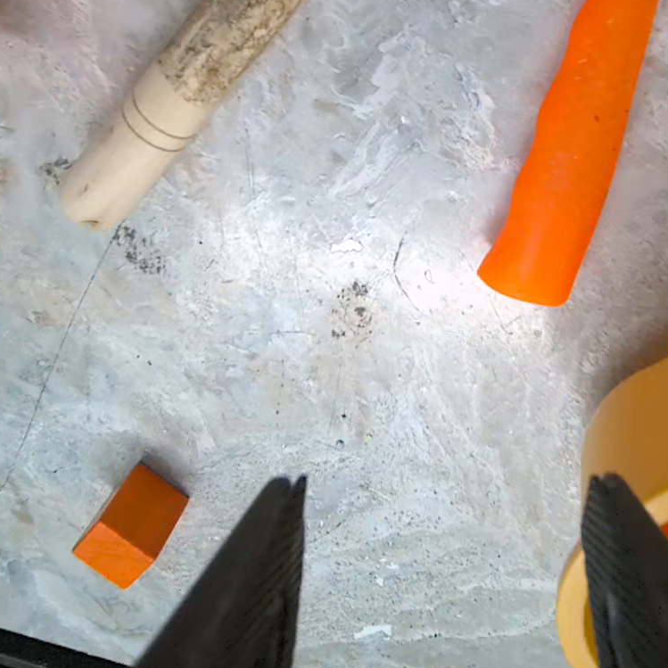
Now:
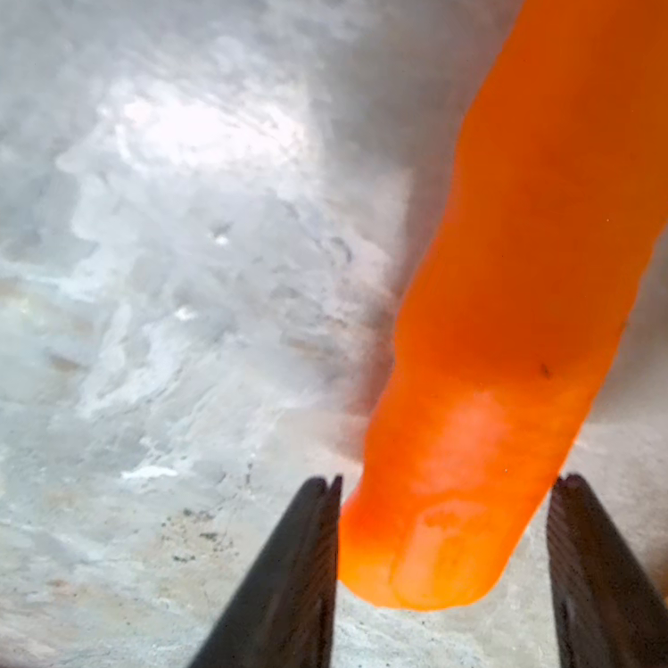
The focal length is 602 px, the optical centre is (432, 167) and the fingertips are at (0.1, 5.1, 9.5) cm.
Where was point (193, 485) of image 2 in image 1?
[366, 259]
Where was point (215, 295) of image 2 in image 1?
[417, 120]
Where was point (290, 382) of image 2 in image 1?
[436, 179]
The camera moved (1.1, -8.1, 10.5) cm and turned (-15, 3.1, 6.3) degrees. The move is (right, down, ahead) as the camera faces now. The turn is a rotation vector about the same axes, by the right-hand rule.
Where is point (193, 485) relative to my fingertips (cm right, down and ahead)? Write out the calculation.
Match in image 1: (366, 259)
Lens distortion: small
Corrected for the turn = (366, 259) rotated by (15, -3.1, -6.3) degrees = (335, 109)
Shift in y = 109 − 485 = -376 px
Pixels from centre = 109 − 167 = -58 px
Depth = (focal length × move down − pixels from centre × move ahead) ÷ shift = (602 × (-8.1) − (-58) × 10.5) ÷ (-376) = (-4876.2 − (-609)) ÷ (-376) = -4267.2 ÷ (-376) = 11.3 cm
Right of the camera ≈ -4.6 cm
Down from the camera ≈ 5.6 cm
From the fingertips = (right, down, depth) − fingertips = (-4.6, 5.6, 11.3) − (0.1, 5.1, 9.5) = (-4.7, 0.5, 1.8) cm
Between the fingers? maybe
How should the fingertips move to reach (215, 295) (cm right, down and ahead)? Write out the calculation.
Match in image 1: (417, 120)
Lens distortion: small
Corrected for the turn = (417, 120) rotated by (15, -3.1, -6.3) degrees = (368, -42)
Shift in y = -42 − 295 = -337 px
Pixels from centre = -42 − 167 = -209 px
Depth = (focal length × move down − pixels from centre × move ahead) ÷ shift = (602 × (-8.1) − (-209) × 10.5) ÷ (-337) = (-4876.2 − (-2194.5)) ÷ (-337) = -2681.7 ÷ (-337) = 8.0 cm
Right of the camera = (x − centre x) × depth ÷ focal length = (215 − 432) × 8.0 ÷ 602 = -2.9 cm
Down from the camera = (y − centre y) × depth ÷ focal length = (295 − 167) × 8.0 ÷ 602 = 1.7 cm
From the fingertips = (right, down, depth) − fingertips = (-2.9, 1.7, 8.0) − (0.1, 5.1, 9.5) = (-3.0, -3.4, -1.5) cm
Between the fingers? no
